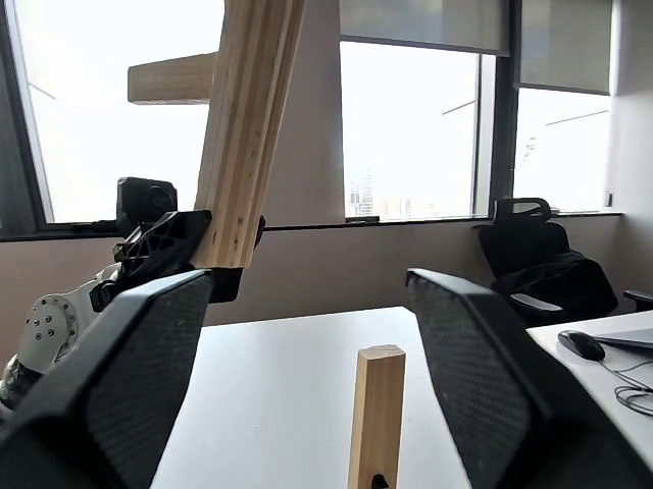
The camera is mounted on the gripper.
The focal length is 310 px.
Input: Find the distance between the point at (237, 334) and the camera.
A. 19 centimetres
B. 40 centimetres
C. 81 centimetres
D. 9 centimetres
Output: C
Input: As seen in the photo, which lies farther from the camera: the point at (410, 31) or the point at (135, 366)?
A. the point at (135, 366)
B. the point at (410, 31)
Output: B
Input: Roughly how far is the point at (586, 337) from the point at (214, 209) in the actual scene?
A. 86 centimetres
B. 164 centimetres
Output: A
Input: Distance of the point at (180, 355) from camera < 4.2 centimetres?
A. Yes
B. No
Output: B
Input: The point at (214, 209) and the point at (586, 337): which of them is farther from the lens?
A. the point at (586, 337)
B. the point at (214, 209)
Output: A
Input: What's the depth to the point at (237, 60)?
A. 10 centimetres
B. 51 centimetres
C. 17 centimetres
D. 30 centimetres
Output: C
